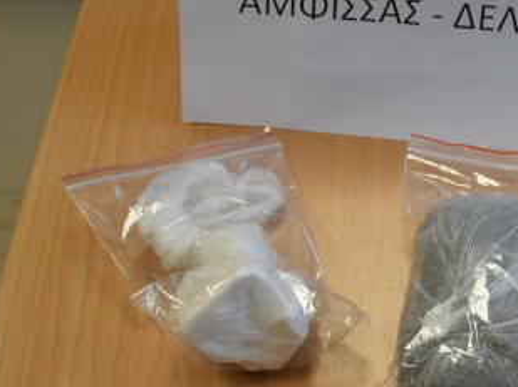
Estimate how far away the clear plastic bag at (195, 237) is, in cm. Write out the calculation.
Opposite edges: (173, 154), (275, 371)
Actual size ≈ 13.6 cm
Size in pixels = √((275 − 173)² + (371 − 154)²) = 240 px
Focal length ≈ 1940 px
Depth = focal length × actual size / size in pixels = 1940 × 13.6 / 240 = 109.9 cm
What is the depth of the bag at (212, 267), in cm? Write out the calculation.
Opposite edges: (170, 155), (272, 370)
Actual size ≈ 13.5 cm
Size in pixels = √((272 − 170)² + (370 − 155)²) = 238 px
Depth = focal length × actual size / size in pixels = 1940 × 13.5 / 238 = 110.0 cm
